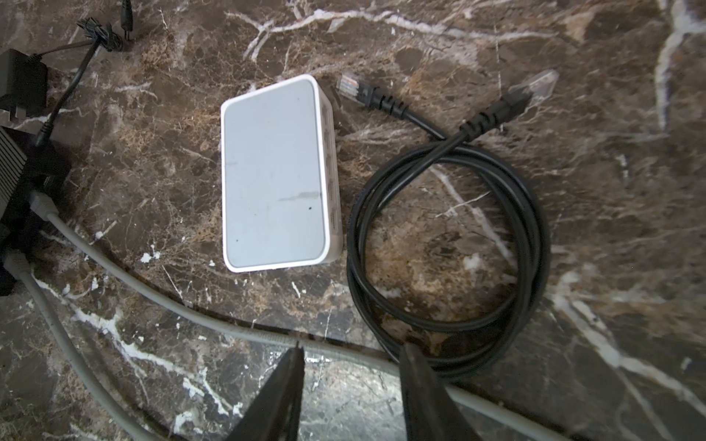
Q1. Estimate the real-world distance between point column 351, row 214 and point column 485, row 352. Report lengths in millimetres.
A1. Roughly 90mm.

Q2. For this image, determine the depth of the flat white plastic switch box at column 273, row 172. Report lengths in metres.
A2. It's 0.145m away.

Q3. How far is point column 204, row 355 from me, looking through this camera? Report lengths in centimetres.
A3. I'd estimate 17.1cm.

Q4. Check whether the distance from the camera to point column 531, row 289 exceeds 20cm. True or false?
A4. False.

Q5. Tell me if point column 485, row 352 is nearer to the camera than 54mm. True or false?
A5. False.

